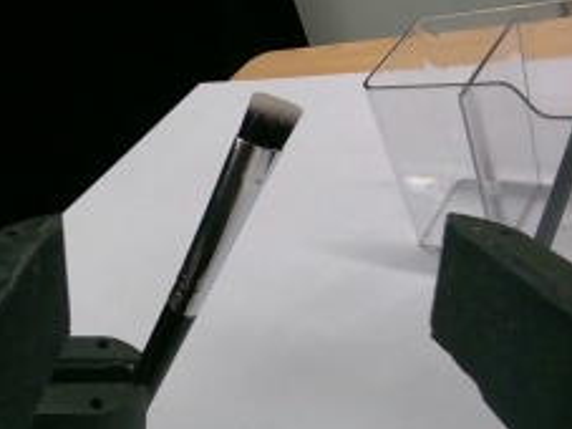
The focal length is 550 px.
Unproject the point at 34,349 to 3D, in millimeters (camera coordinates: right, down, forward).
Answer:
(-39, 21, 81)

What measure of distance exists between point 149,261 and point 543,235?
0.25 metres

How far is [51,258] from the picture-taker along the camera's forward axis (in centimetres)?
8.9

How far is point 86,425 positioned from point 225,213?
0.06 m

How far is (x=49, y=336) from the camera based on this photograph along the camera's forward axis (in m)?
0.09

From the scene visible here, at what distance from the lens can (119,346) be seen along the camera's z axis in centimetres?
13.3

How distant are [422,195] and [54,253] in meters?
0.21

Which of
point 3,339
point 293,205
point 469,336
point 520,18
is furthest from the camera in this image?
point 293,205

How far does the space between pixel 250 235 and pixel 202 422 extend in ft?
0.44

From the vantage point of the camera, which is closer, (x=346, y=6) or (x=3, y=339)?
(x=3, y=339)

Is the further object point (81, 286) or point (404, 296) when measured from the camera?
point (81, 286)

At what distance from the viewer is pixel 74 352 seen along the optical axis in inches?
5.09

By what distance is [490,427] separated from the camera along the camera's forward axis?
0.22 metres

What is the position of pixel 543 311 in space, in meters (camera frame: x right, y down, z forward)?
(0.033, 0.013, 0.076)

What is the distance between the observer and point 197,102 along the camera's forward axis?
1.886 feet

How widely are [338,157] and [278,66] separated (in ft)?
0.81

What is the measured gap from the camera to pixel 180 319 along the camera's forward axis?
4.57 inches

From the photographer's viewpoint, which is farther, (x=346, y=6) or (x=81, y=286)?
(x=346, y=6)

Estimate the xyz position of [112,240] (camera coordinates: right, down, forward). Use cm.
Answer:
(-14.1, 2.1, 42.6)

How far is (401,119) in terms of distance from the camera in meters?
0.25

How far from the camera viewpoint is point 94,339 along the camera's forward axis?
0.427 ft

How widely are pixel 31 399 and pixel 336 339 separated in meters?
0.21

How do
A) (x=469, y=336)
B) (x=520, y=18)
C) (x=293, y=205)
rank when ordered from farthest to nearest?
(x=293, y=205) → (x=520, y=18) → (x=469, y=336)
